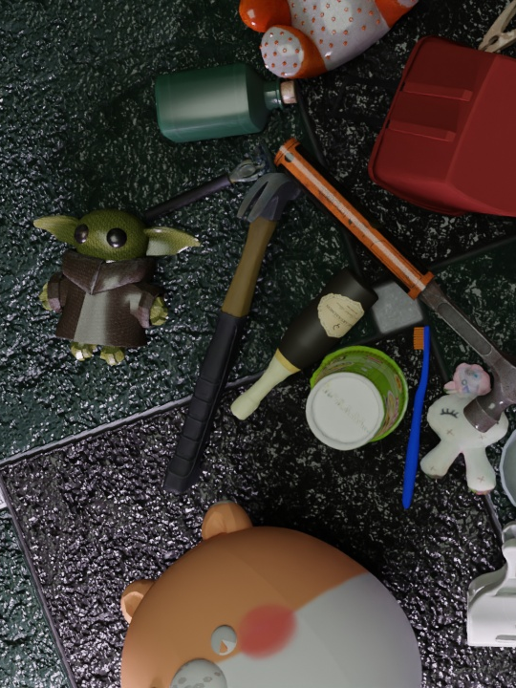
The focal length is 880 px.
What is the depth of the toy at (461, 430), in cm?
84.1
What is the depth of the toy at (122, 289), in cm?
87.8
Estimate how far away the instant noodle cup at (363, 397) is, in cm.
82.5
